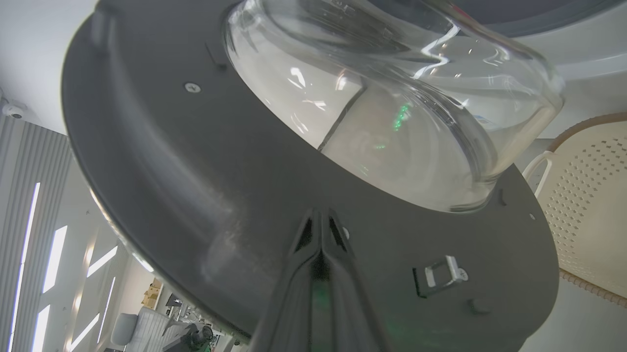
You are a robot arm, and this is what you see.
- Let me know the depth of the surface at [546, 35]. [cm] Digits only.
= 27.9
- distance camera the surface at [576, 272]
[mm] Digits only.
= 412
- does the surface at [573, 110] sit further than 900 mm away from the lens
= no
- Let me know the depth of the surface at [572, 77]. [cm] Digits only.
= 30.8
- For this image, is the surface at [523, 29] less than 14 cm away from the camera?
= no
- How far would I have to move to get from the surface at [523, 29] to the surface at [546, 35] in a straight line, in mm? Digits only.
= 29
